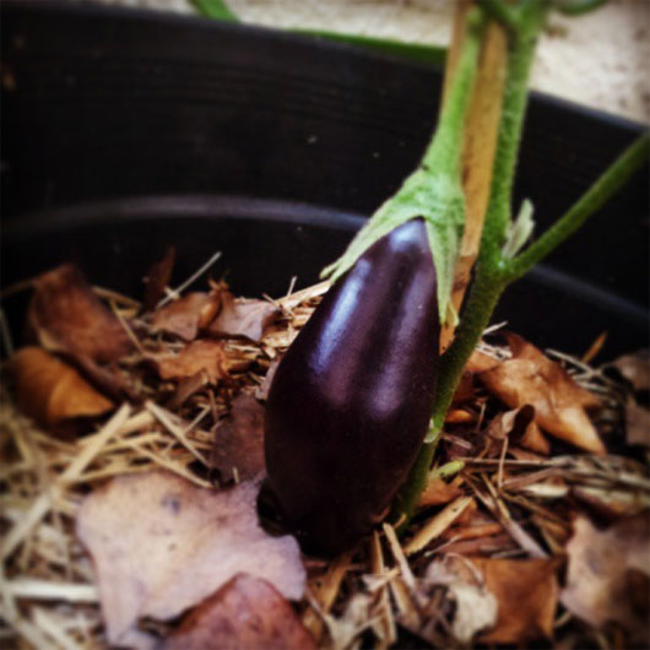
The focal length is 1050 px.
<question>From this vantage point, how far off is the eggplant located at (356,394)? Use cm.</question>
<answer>Estimated at 40.4 centimeters.</answer>
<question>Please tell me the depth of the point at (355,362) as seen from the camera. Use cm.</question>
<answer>It's 40.4 centimeters away.</answer>
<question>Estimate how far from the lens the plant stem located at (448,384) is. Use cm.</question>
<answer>Approximately 43.1 centimeters.</answer>
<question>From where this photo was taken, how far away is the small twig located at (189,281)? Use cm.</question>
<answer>Approximately 45.2 centimeters.</answer>
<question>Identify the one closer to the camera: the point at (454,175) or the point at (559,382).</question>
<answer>The closer one is the point at (454,175).</answer>
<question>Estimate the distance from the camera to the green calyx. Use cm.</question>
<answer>38.7 centimeters or so.</answer>
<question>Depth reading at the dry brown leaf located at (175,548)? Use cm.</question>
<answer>The depth is 37.7 centimeters.</answer>
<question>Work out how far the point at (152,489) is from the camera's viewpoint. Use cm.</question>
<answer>That's 38.3 centimeters.</answer>
